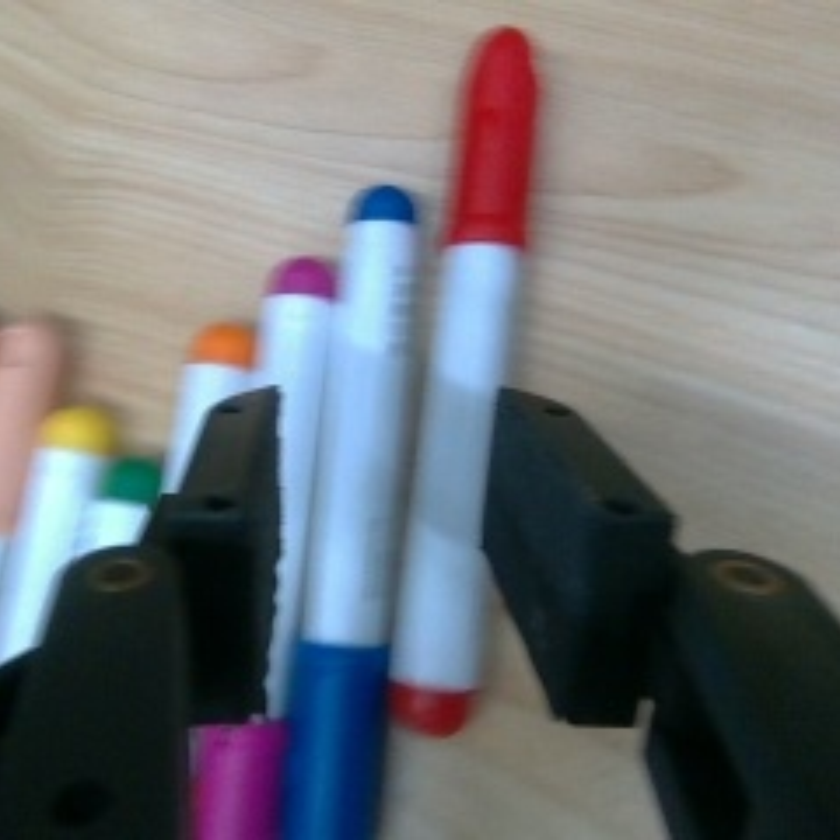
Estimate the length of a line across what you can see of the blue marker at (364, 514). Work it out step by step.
True size ≈ 1.6 cm
Edge pixels: (312, 510), (396, 517)
Size in the image = sqrt((396 - 312)^2 + (517 - 510)^2) = 84 px
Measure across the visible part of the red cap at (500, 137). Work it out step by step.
True size ≈ 1.4 cm
Edge pixels: (462, 134), (535, 141)
Size in the image = sqrt((535 - 462)^2 + (141 - 134)^2) = 73 px
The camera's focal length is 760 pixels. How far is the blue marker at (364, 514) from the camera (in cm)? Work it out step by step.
Distance = focal length * true size / size in the image = 760 * 1.6 / 84 = 14.5 cm
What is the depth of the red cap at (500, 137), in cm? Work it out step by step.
Distance = focal length * true size / size in the image = 760 * 1.4 / 73 = 14.6 cm
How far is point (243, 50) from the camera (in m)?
0.178
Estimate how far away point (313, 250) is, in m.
0.166
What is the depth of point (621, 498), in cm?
7.5
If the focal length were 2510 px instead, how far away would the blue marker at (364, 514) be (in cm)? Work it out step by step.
Distance = focal length * true size / size in the image = 2510 * 1.6 / 84 = 47.8 cm
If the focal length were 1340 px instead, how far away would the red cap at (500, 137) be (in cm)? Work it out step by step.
Distance = focal length * true size / size in the image = 1340 * 1.4 / 73 = 25.7 cm
